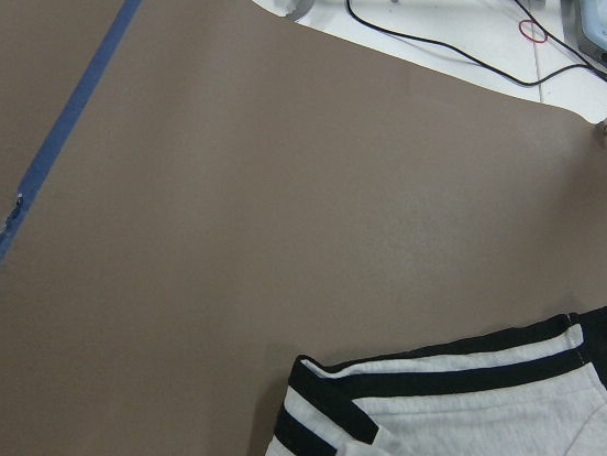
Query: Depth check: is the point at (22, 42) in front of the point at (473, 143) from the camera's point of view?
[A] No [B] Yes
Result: B
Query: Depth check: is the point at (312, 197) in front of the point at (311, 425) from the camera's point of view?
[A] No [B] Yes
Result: A
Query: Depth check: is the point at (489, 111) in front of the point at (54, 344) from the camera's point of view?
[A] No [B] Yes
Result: A
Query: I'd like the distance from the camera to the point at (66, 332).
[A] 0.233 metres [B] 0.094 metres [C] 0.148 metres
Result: A
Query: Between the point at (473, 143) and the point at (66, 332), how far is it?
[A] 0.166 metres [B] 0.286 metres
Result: B
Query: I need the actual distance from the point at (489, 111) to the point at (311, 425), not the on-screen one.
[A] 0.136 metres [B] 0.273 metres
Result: B
